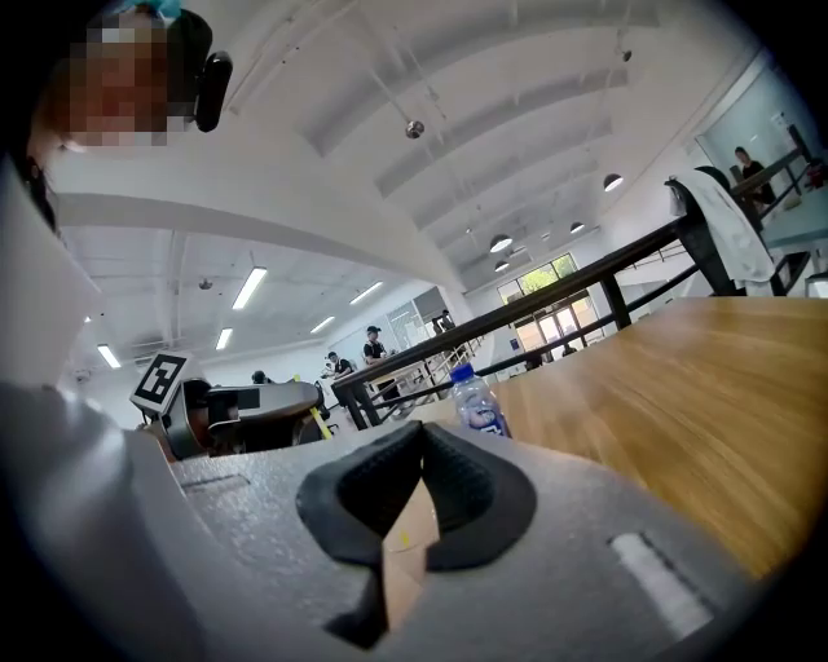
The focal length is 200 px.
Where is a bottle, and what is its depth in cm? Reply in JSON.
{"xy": [475, 404], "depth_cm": 27.9}
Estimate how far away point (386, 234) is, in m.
2.765
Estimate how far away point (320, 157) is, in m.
1.867
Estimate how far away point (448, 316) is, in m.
5.663
